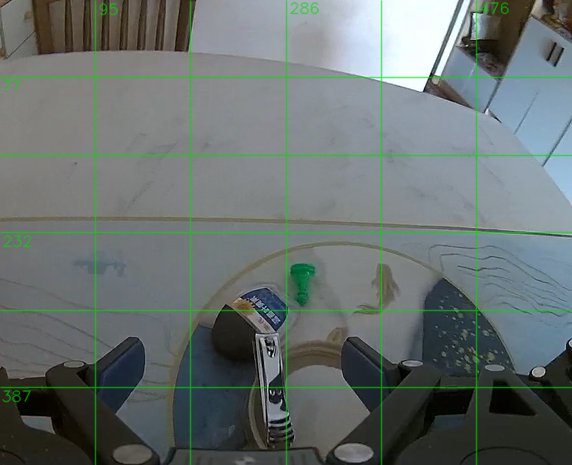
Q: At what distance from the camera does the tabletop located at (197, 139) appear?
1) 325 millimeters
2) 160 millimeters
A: 1
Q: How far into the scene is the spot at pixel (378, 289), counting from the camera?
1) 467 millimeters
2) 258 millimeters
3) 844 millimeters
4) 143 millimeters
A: 2
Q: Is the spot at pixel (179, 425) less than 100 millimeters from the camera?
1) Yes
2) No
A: 2
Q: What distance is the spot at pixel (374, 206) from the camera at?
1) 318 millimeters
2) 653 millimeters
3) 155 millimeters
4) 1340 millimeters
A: 1
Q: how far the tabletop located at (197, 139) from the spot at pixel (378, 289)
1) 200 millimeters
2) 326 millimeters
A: 1
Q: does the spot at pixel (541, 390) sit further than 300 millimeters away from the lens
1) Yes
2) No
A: 2
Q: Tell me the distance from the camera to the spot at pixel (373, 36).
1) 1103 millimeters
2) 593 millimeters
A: 1
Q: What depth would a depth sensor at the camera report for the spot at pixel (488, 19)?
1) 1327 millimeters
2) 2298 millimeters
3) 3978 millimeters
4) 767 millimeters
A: 2
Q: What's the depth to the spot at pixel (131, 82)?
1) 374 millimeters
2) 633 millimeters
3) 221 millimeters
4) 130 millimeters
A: 1
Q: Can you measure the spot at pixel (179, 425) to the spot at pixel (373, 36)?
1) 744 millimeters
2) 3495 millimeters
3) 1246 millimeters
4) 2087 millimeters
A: 3
